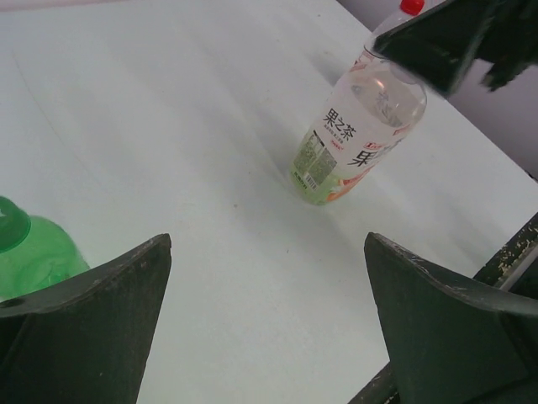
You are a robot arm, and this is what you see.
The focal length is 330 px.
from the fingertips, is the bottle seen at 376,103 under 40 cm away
Yes.
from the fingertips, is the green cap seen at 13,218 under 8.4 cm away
No.
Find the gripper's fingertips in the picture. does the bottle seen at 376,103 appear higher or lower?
Higher.
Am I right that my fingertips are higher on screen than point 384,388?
Yes.
